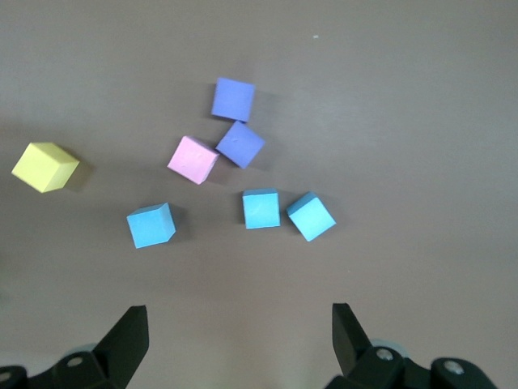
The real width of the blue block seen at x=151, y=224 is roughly 74 mm.
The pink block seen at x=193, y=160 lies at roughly 532 mm from the camera.
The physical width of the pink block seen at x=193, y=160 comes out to 68 mm.
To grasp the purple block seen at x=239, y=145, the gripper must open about 61 mm.
